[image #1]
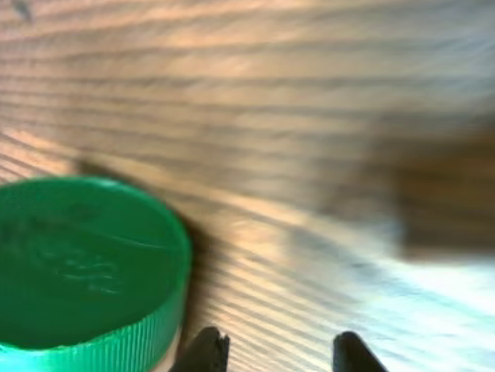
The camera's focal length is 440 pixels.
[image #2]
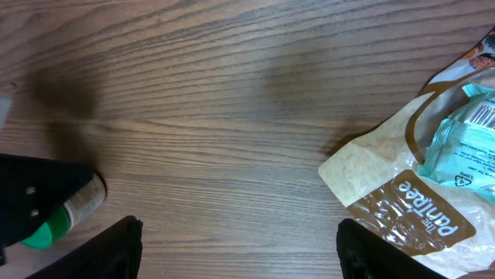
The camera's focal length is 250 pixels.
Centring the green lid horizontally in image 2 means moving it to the right.
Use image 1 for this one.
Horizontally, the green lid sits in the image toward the left.
